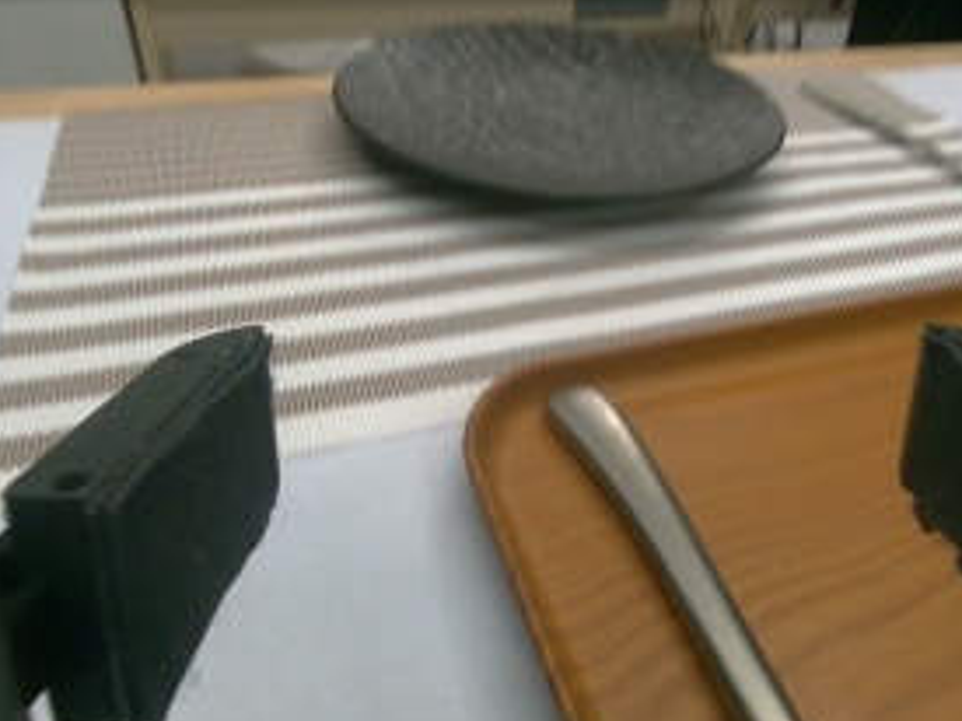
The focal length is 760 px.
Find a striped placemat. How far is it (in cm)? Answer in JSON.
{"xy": [222, 222], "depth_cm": 28.3}
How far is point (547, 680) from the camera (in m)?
0.146
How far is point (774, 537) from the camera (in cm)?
18.0
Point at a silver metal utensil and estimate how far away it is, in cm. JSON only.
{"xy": [592, 425], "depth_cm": 20.0}
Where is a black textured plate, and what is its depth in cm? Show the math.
Location: (547, 110)
Edge pixels: (341, 112), (778, 112)
Size in pixels = 778 - 341 = 437 px
True size ≈ 19.9 cm
Distance from the camera = focal length * true size / size in pixels = 760 * 19.9 / 437 = 34.6 cm
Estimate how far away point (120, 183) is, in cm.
30.3
